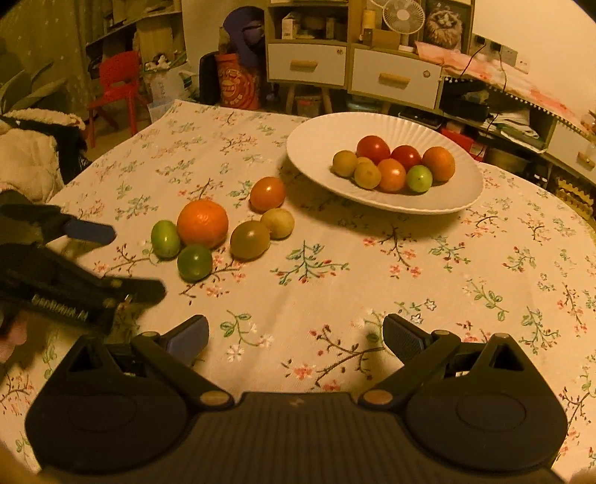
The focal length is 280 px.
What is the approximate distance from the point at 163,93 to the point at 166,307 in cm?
160.5

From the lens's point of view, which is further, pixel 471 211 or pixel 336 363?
pixel 471 211

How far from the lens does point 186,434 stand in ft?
0.134

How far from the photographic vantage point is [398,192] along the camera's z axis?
261 mm

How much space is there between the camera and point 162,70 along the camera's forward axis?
1.182 metres

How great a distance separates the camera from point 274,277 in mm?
200

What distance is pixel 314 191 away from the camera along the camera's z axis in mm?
269

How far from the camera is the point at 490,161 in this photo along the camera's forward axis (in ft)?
3.127

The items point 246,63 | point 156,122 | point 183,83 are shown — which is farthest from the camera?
point 183,83

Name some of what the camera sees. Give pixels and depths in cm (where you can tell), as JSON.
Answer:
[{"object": "fan", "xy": [403, 14]}, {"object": "red chair", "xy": [115, 86], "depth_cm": 116.9}, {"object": "white plate", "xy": [458, 197], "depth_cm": 21.9}, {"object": "orange tomato", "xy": [267, 194], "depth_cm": 24.0}]

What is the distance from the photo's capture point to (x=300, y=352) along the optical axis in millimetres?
160

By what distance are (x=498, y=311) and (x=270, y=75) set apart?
128.6 centimetres

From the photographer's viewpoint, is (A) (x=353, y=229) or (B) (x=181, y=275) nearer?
(B) (x=181, y=275)

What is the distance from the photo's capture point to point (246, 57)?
109.1 cm

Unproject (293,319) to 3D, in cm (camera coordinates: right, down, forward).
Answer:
(-0.1, 4.3, 17.6)

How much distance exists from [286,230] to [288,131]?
215mm

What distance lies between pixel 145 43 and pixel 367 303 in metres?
1.908

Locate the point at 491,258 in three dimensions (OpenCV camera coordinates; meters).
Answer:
(0.177, 0.005, 0.204)
